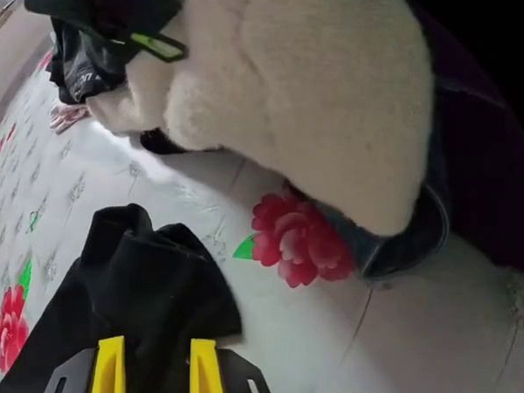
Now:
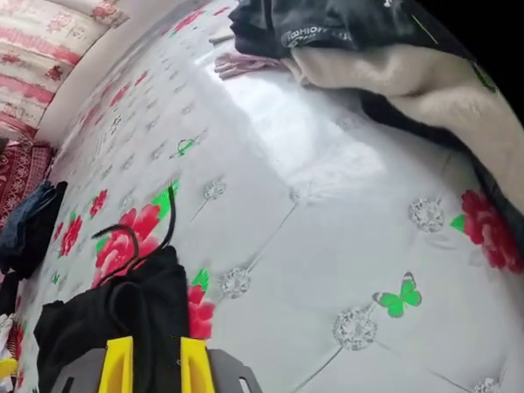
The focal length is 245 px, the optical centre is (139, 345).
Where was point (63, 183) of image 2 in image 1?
out of view
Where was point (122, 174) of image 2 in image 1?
[1, 246]
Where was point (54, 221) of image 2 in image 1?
out of view
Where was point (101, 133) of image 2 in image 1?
out of view
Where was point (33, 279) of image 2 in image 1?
out of view
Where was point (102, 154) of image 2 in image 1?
out of view
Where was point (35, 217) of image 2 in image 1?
out of view
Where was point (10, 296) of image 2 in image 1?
out of view
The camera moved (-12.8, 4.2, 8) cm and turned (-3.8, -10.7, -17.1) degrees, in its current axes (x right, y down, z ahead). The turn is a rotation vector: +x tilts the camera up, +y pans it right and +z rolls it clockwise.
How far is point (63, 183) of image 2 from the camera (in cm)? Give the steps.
Match in image 1: out of view, so can't triangulate
Estimated depth ≈ 99.6 cm
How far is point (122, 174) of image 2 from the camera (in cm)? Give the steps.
Match in image 1: (1, 246)
Lens distortion: too large to triangulate
Estimated depth ≈ 53.9 cm
